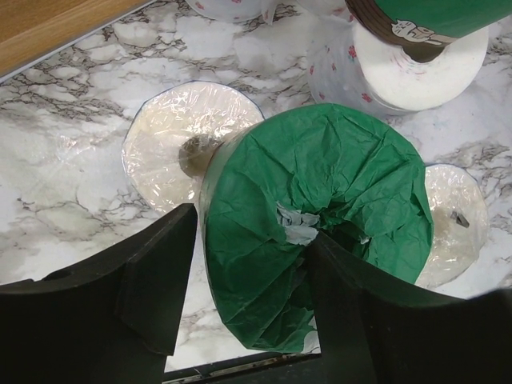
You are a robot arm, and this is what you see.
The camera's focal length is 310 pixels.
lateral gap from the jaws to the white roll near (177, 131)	5 cm to the left
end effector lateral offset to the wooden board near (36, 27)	19 cm to the left
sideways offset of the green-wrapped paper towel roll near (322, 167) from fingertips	3 cm to the right
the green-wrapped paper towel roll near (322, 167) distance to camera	13 cm
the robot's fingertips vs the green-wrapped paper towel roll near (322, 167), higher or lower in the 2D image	lower
